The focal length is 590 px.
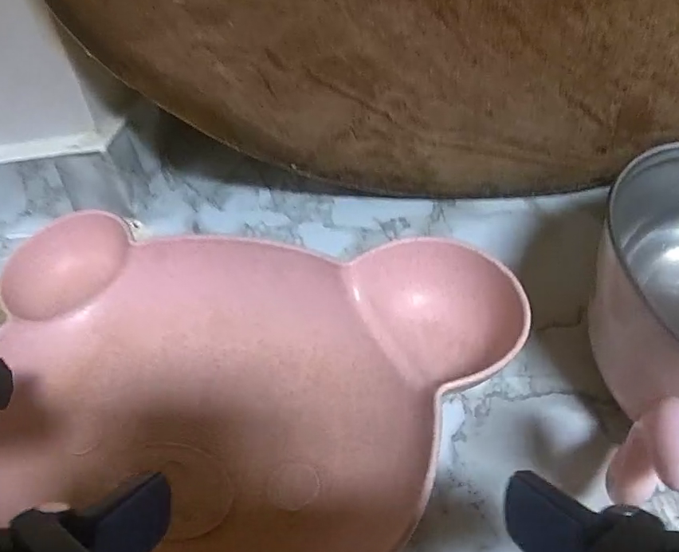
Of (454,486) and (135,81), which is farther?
(135,81)

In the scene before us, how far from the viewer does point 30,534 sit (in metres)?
0.075

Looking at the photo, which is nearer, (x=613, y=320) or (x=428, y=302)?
(x=613, y=320)

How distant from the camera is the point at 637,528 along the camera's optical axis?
0.080 metres

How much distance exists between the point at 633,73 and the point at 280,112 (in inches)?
6.58

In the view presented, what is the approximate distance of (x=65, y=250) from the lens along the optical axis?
10.98 inches

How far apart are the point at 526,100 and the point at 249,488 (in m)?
0.209

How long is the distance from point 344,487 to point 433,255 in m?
0.101

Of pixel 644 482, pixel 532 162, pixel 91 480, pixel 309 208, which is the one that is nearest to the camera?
pixel 644 482

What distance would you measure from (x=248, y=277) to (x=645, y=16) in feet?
0.698

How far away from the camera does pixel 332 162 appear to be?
294 mm

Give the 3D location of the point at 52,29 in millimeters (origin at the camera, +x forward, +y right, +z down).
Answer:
(249, -138, -124)

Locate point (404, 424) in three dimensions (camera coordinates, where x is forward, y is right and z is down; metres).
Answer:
(0.209, 0.023, 0.053)

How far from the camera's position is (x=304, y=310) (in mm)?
248

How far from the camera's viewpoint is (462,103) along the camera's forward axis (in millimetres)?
265

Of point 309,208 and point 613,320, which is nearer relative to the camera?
point 613,320

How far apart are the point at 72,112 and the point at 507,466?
0.272 metres

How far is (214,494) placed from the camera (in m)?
0.211

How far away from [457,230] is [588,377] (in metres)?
0.103

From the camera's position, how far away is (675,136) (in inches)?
10.52

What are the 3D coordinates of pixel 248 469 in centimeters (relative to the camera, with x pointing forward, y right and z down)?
(21.7, -3.5, 7.3)

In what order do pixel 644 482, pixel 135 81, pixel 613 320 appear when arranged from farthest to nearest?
pixel 135 81, pixel 613 320, pixel 644 482

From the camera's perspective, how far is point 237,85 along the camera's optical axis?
26.0 cm
